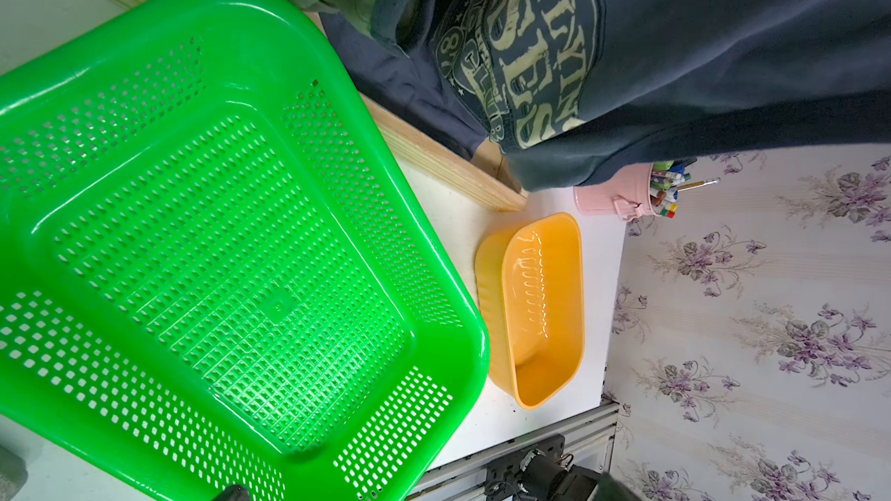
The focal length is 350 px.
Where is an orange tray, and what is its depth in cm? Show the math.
Position in the image: (528, 261)
Edge pixels: (524, 225), (545, 401)
Size in pixels = √((545 − 524)² + (401 − 225)²) = 177 px
Actual size ≈ 24.3 cm
Distance from the camera = focal length × actual size / size in pixels = 350 × 24.3 / 177 = 48.1 cm
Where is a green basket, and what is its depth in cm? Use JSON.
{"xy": [212, 312], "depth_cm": 30.7}
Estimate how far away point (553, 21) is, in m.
0.21
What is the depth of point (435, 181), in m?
0.42
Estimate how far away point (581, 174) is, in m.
0.26
